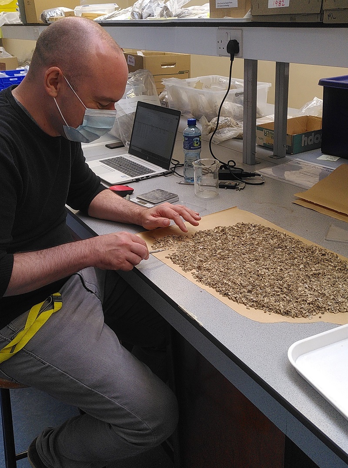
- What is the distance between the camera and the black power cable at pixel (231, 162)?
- 2.06 meters
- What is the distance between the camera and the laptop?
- 2.12 meters
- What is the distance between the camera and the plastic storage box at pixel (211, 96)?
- 2.41 meters
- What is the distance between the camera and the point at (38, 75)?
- 1.55 meters
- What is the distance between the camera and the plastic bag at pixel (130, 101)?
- 2.34 meters
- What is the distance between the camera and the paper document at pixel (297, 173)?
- 1.97 meters
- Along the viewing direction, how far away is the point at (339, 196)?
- 1.75 meters
